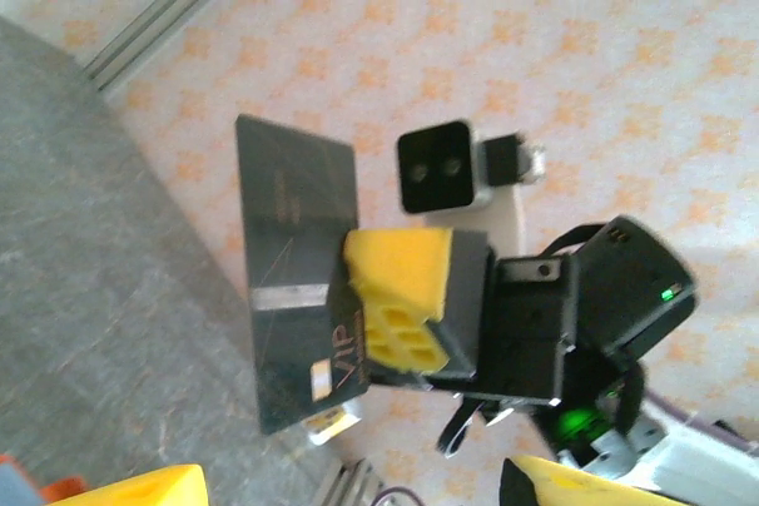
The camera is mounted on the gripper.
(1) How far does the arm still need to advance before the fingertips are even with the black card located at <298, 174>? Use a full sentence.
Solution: Moving straight along its axis, the tool tip reaches the level of the black card located at <298, 174> after 7.6 cm.
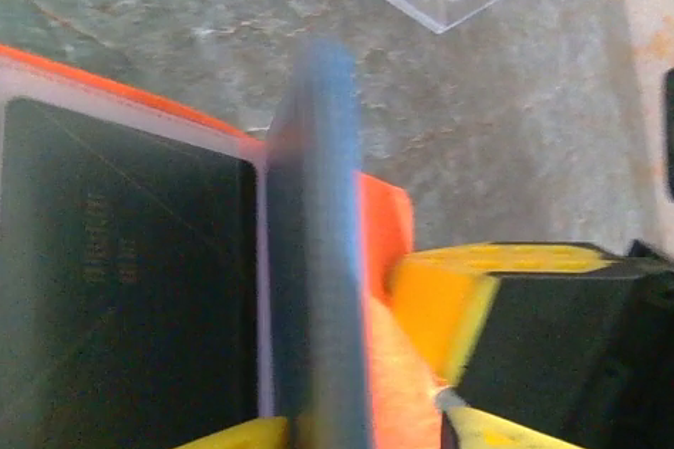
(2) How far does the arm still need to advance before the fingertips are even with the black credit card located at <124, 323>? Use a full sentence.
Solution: Moving straight along its axis, the tool tip reaches the level of the black credit card located at <124, 323> after 1.6 cm.
